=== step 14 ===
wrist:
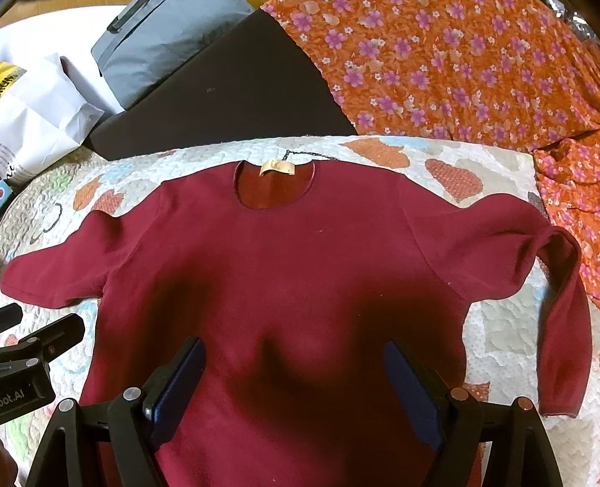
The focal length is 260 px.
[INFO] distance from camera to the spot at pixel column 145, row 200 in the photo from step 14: 32.1 cm
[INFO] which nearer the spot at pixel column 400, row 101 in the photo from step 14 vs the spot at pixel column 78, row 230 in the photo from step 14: The spot at pixel column 78, row 230 in the photo from step 14
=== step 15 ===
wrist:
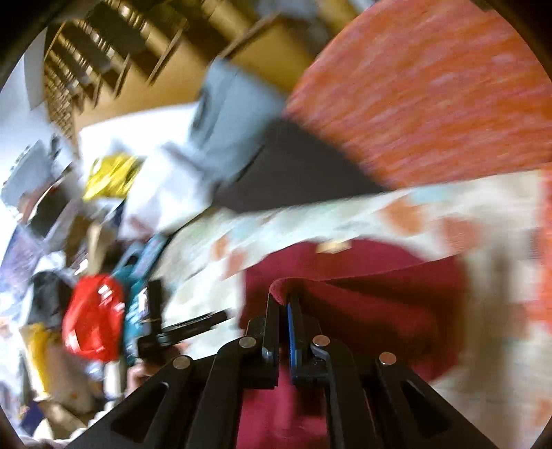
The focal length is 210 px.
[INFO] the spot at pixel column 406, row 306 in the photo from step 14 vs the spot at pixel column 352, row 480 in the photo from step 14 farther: The spot at pixel column 406, row 306 in the photo from step 14
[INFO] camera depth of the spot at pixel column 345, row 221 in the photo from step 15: 44.1 cm
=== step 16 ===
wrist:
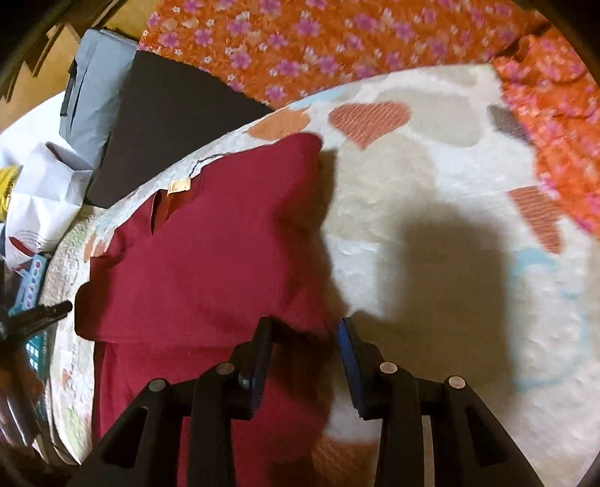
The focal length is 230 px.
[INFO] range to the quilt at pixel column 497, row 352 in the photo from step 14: 16.4 cm
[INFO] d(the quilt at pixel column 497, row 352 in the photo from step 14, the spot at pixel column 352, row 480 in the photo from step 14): 16.4 cm
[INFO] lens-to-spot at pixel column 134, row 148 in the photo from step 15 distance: 83.6 cm
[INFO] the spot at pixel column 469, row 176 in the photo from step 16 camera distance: 13.4 cm
